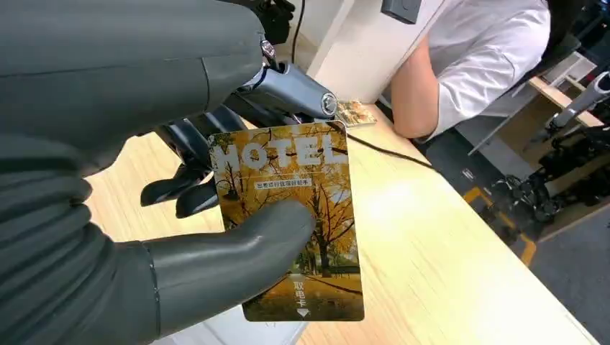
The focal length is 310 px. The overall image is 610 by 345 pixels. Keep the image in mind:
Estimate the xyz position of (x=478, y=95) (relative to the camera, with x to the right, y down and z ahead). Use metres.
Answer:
(0.307, -0.138, 0.550)

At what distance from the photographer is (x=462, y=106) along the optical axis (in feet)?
1.787

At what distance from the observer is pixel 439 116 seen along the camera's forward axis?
551 mm

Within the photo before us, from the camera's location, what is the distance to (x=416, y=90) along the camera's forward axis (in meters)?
0.554

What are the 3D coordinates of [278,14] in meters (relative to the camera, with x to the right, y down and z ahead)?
(-0.043, -0.264, 0.515)

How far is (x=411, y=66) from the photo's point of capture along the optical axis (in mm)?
558

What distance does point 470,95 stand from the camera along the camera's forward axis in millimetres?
546

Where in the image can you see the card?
[332, 208]

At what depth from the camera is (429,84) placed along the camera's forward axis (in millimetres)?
550

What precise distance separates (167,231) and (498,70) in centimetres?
59.1

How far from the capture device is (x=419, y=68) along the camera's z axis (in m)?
0.556

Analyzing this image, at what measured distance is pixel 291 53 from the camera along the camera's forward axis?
558 millimetres
